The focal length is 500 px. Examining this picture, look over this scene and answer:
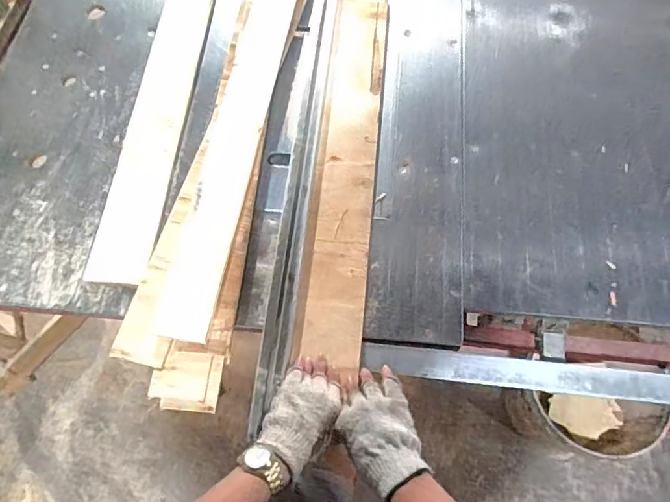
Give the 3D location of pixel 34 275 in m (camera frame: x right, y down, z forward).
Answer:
(-0.456, 0.036, 0.765)

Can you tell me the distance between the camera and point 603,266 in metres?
0.731

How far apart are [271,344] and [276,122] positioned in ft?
1.244

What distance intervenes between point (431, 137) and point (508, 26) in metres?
0.283

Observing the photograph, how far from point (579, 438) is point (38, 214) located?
1161mm

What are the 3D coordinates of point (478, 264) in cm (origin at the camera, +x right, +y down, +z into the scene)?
(21.3, 1.9, 74.1)

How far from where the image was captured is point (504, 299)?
2.376ft

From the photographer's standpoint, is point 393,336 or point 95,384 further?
point 95,384

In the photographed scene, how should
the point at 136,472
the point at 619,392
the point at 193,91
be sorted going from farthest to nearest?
the point at 136,472 → the point at 193,91 → the point at 619,392

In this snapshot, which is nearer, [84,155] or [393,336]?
[393,336]

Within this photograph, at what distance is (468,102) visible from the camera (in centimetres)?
84.5

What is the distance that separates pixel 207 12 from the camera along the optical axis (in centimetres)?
92.1

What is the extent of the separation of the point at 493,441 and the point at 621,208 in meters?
0.755

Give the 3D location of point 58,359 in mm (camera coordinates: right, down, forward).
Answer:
(-750, 294, 1379)

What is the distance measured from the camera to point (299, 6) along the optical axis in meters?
0.888

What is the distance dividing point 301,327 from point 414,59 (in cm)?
51.5

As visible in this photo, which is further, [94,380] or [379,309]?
[94,380]

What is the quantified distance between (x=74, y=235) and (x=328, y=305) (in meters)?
0.417

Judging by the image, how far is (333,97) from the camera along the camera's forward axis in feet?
2.747

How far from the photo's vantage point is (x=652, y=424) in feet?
3.381

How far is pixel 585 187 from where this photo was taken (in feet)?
2.536

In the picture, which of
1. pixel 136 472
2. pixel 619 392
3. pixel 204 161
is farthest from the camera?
pixel 136 472

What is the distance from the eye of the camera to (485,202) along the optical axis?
0.777 metres
